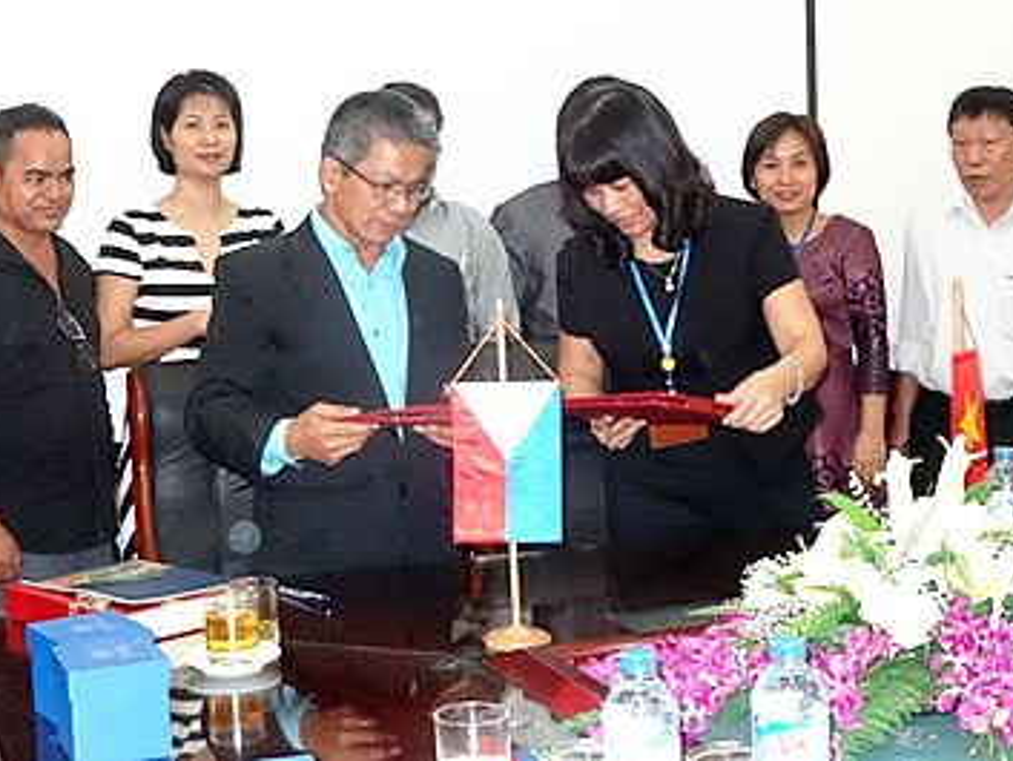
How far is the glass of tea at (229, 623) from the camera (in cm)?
232.2
